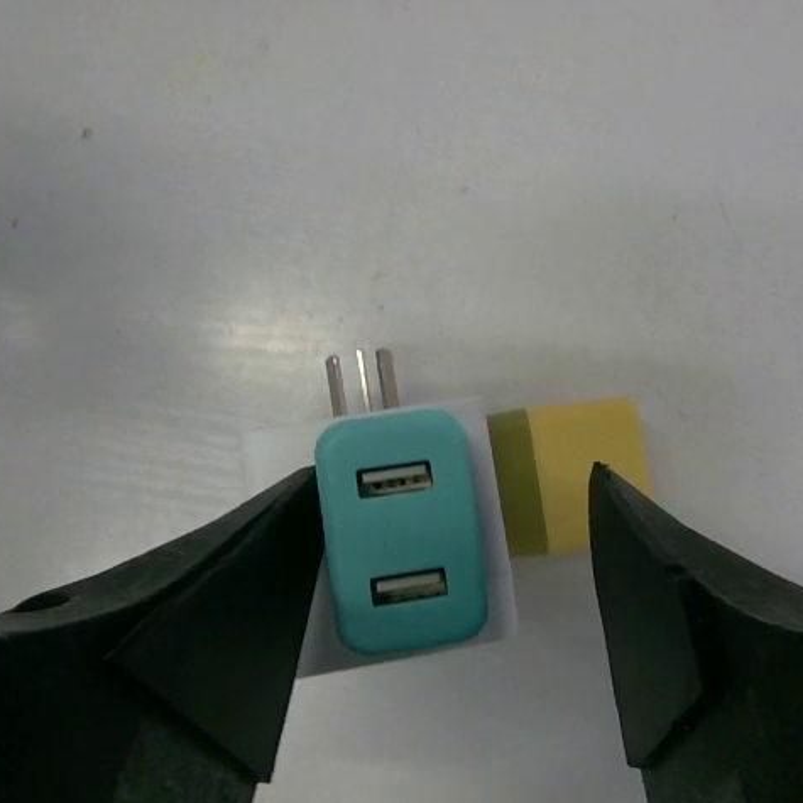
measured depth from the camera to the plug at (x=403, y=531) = 4.4 inches
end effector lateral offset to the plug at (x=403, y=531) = 0.3 inches left
